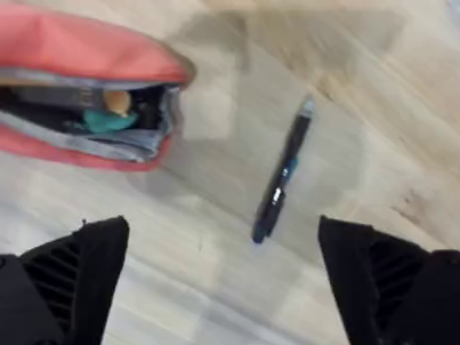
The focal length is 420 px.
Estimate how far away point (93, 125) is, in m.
0.319
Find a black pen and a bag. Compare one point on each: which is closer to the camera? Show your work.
Black pen: at (275, 195), depth ~ 38.6 cm
Bag: at (31, 75), depth ~ 27.2 cm
Comparison: 27.2 < 38.6
Closer to the camera: bag
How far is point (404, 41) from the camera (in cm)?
35.0
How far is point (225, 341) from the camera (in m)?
0.452
